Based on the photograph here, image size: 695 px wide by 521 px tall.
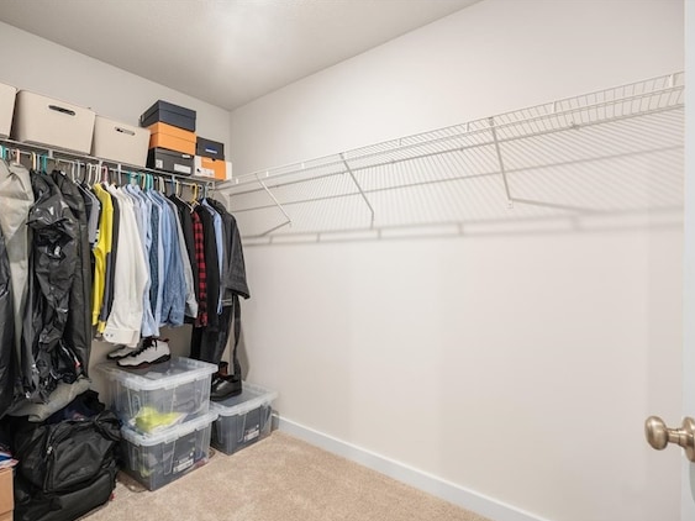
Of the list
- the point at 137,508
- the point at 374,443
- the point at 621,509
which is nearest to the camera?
the point at 621,509

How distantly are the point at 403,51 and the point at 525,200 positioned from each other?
1.09 metres

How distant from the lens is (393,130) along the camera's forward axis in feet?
6.74

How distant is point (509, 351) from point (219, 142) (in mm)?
2498

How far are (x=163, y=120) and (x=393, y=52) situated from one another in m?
1.49

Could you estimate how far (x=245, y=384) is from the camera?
274cm

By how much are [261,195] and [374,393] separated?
5.32 feet

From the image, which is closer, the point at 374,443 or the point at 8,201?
the point at 8,201

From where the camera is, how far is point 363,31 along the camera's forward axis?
199cm

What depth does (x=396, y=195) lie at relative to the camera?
2.04 metres

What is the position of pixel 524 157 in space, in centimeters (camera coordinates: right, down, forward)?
(80, -47, 165)

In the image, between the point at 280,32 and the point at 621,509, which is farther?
the point at 280,32

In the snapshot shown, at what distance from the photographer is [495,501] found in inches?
67.3

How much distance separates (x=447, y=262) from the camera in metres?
1.86

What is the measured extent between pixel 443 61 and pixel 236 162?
6.01 ft

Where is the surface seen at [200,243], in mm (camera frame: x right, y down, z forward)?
(-964, -109, 2370)

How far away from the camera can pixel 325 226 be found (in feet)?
7.72

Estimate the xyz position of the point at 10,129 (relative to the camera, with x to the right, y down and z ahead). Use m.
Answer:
(-1.65, -0.64, 1.76)

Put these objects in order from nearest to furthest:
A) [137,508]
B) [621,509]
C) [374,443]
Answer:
[621,509]
[137,508]
[374,443]

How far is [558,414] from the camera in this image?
157cm

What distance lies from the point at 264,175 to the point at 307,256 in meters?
0.65

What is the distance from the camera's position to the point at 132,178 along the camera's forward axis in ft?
7.68

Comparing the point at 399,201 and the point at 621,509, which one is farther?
the point at 399,201
